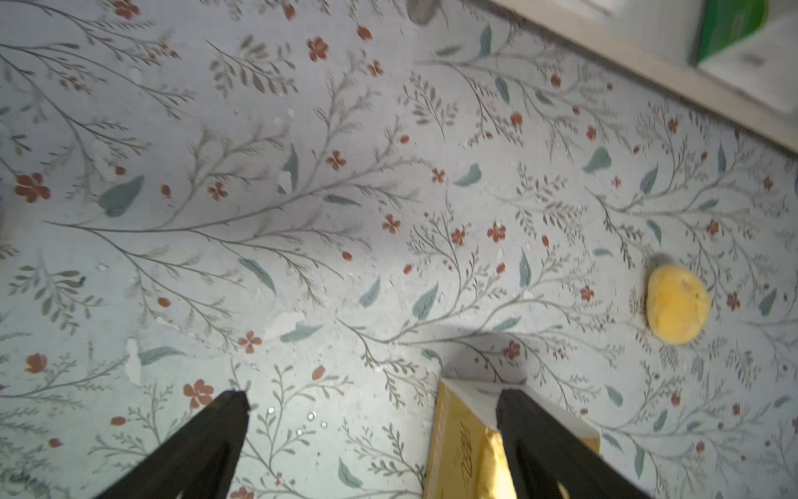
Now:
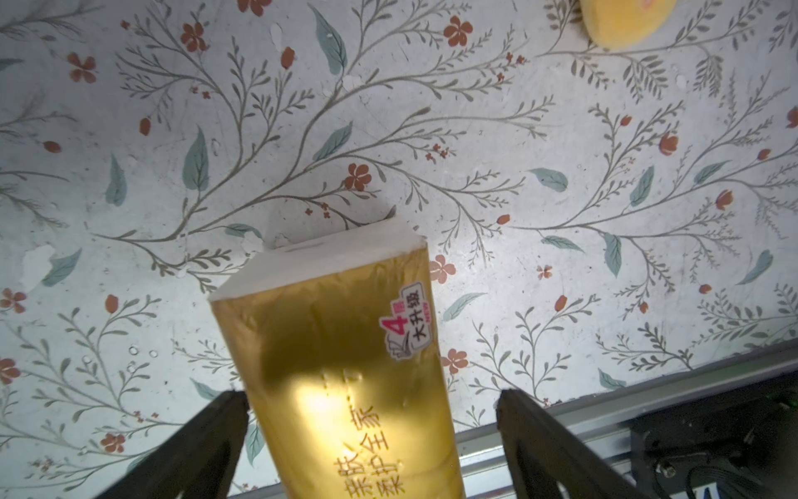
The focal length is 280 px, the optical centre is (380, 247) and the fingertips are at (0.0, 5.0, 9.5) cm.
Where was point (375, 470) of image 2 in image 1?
out of view
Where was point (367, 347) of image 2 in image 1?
out of view
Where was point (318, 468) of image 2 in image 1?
out of view
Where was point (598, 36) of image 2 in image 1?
[656, 329]
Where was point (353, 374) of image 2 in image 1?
out of view
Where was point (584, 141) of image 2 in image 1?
[635, 379]
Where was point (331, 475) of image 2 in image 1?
out of view
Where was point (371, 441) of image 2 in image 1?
out of view
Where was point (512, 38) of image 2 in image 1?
[611, 307]
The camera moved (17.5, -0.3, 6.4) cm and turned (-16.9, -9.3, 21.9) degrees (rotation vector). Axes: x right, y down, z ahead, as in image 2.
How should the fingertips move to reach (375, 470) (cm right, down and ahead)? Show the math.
Same point in image 1: out of view, so can't triangulate
Estimated depth ≈ 11.0 cm
Right of the camera ≈ -0.1 cm
Down from the camera ≈ 8.2 cm
From the fingertips = (right, down, depth) - fingertips = (-0.1, 8.2, 11.0) - (0.0, 5.0, 9.5) = (-0.1, 3.2, 1.5) cm
If I closed now, would that point be between the fingertips? no
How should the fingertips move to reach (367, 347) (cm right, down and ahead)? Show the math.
Same point in image 1: out of view, so can't triangulate
Estimated depth ≈ 10.0 cm
Right of the camera ≈ -0.5 cm
Down from the camera ≈ 3.4 cm
From the fingertips = (right, down, depth) - fingertips = (-0.5, 3.4, 10.0) - (0.0, 5.0, 9.5) = (-0.5, -1.6, 0.5) cm
If I closed now, would that point be between the fingertips? maybe
